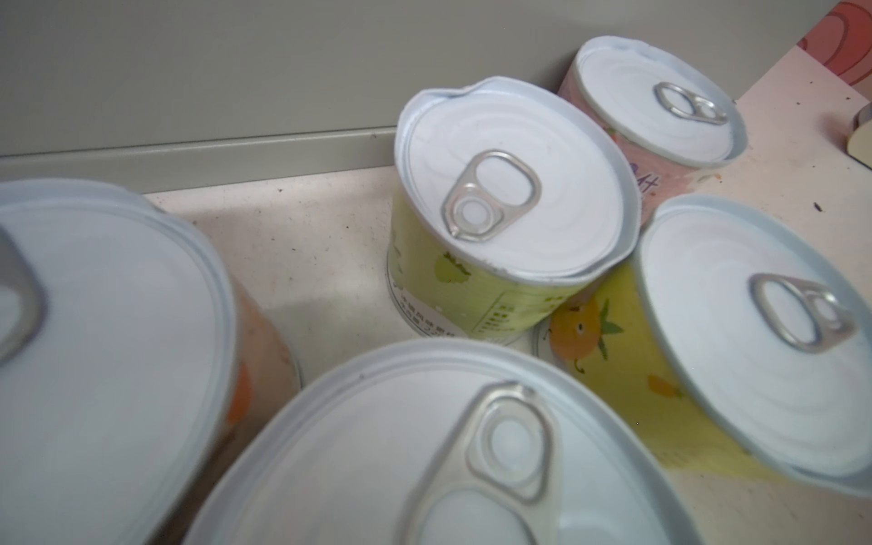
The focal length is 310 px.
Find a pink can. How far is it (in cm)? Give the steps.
Location: (664, 112)
Endpoints: (605, 36), (700, 180)
Size in the image = √((700 - 605)² + (180 - 36)²) = 173 px
Real size ≈ 7.3 cm
Depth = focal length · real size / size in the image = 310 · 7.3 / 173 = 13.1 cm
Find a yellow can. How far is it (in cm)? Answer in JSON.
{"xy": [715, 339], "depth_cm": 7.6}
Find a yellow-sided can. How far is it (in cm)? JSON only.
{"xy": [516, 214], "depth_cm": 8.2}
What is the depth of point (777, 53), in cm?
19.7
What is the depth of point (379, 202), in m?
0.150
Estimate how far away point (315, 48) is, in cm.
10.8
